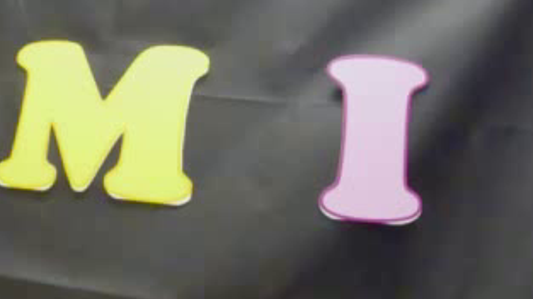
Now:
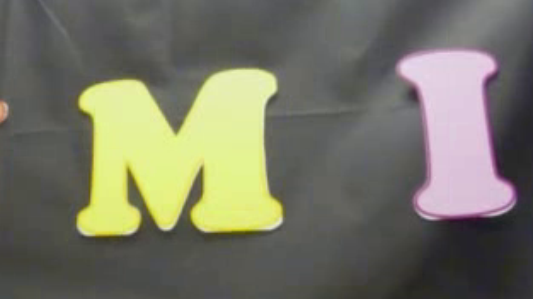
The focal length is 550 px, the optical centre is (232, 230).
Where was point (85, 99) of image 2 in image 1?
[24, 54]
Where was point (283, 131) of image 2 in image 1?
[206, 112]
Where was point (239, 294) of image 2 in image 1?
[133, 265]
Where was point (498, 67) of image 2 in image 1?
[429, 81]
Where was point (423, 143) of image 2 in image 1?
[339, 144]
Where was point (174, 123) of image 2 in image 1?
[103, 89]
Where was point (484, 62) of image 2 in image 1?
[416, 74]
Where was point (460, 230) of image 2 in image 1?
[362, 233]
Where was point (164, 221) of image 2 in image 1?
[77, 183]
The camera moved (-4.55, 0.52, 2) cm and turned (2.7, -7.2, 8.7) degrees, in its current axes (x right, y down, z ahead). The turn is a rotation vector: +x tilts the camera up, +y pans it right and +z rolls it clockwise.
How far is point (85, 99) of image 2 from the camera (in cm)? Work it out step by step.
In image 1: (24, 54)
Lens distortion: too large to triangulate
Depth ≈ 91.3 cm
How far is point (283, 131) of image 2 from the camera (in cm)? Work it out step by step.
In image 1: (206, 112)
Lens distortion: too large to triangulate
Depth ≈ 86.1 cm
